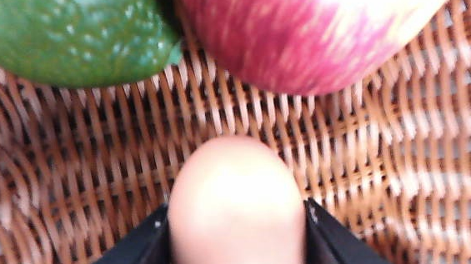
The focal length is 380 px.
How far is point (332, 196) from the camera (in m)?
0.150
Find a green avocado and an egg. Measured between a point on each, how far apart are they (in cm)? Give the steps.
Green avocado: pixel (70, 9), depth ≈ 8.8 cm
Egg: pixel (237, 210), depth ≈ 10.1 cm
Offset across the image ≈ 6.3 cm
Depth offset = 10.1 - 8.8 = 1.3 cm
Straight-line distance = √(offset across the image² + depth offset²) = √(6.3² + 1.3²) = 6.4 cm
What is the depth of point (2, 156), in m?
0.124
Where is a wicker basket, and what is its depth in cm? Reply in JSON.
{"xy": [394, 151], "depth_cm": 14.7}
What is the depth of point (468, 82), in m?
0.119
